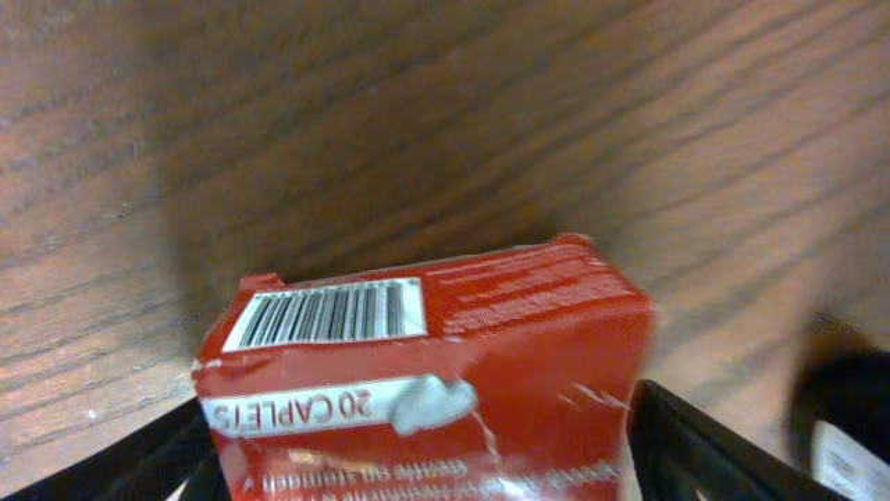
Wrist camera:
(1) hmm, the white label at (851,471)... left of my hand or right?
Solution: Right.
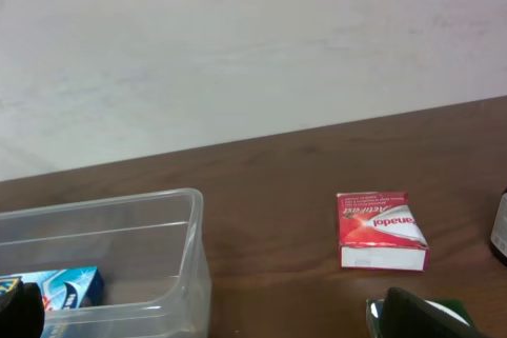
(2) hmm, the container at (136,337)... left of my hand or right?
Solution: Left.
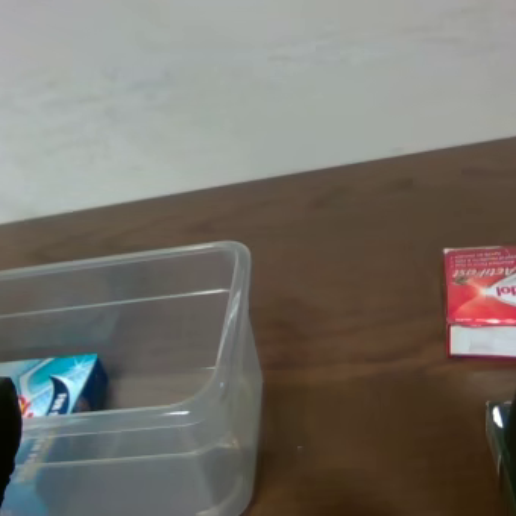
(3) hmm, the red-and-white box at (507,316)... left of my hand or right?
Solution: Right.
